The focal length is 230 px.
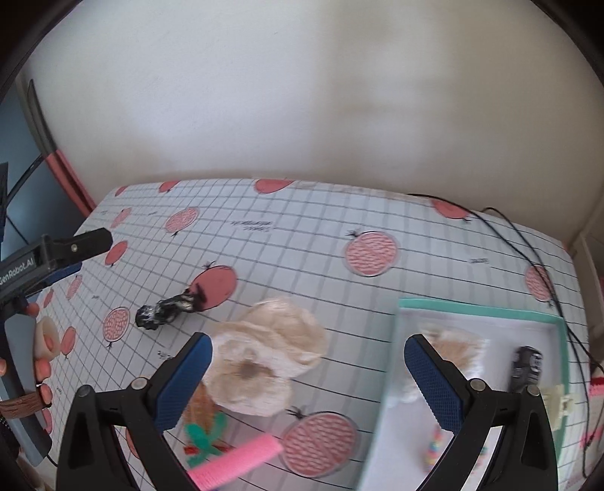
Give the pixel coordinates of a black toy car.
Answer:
(525, 364)

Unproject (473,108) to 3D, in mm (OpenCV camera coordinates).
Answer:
(245, -231, 212)

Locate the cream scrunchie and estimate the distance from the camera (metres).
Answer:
(272, 351), 0.173 metres

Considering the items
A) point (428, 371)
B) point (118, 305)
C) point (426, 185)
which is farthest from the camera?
point (426, 185)

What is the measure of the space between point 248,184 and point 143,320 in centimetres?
28.4

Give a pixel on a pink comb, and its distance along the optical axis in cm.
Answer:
(237,458), 12.9 cm

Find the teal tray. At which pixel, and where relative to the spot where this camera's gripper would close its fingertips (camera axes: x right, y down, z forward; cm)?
(479, 308), offset (16.7, 0.4, 4.8)

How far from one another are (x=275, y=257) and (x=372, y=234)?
0.409 ft

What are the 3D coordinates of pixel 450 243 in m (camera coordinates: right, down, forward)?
(0.186, -0.031, 0.259)

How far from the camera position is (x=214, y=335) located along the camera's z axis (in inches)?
7.50

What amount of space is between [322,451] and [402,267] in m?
0.209

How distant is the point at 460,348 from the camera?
0.157 m

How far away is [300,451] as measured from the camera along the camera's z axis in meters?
0.157

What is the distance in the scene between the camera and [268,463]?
0.496 ft

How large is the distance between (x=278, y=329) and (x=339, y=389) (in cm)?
7.9

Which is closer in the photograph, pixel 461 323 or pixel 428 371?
pixel 428 371

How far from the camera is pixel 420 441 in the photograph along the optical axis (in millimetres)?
142

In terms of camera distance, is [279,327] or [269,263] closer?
[279,327]

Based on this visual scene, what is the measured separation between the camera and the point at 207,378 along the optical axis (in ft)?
0.556

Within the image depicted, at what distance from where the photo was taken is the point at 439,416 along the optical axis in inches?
2.50

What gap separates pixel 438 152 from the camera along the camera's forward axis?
0.299 metres
